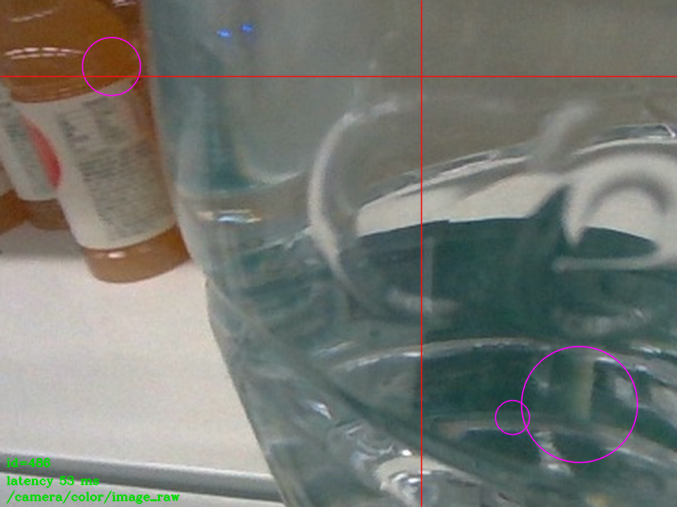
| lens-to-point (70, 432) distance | 327 mm |
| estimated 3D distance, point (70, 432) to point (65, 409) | 18 mm |
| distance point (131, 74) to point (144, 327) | 125 mm |
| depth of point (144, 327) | 382 mm |
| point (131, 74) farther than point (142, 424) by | 56 mm |
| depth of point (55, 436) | 328 mm |
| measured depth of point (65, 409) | 342 mm |
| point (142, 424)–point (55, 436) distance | 38 mm |
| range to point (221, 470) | 287 mm |
